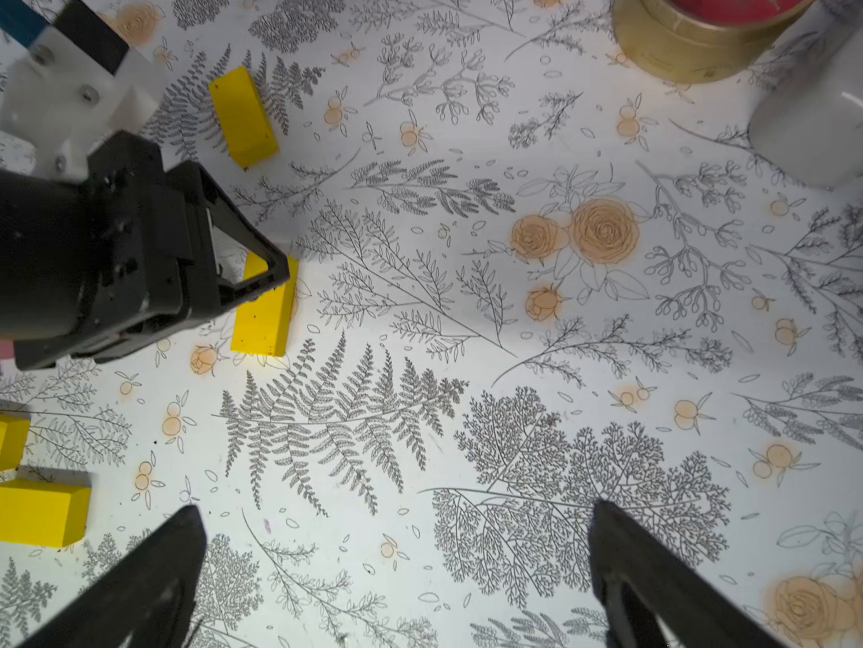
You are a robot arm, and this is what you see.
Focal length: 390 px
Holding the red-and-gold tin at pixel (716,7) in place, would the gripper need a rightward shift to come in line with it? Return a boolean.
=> true
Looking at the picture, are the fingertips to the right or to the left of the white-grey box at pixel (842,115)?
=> left
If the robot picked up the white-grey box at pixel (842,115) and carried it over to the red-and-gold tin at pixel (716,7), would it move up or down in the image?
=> up
